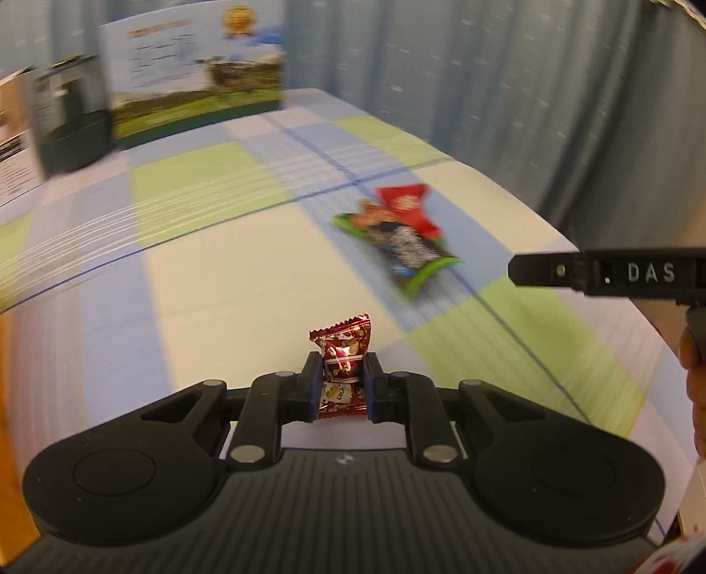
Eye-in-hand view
The camera is separated from pixel x=275, y=220 by 28.3 centimeters.
Looking through the camera, the red candy packet at pixel x=343, y=371 is about 14.8 centimeters away.
Looking at pixel x=171, y=270 and pixel x=480, y=162, the camera sits closer to pixel x=171, y=270.
Pixel x=171, y=270 and the red candy packet at pixel x=343, y=371 sit about 16.5 centimeters from each other.
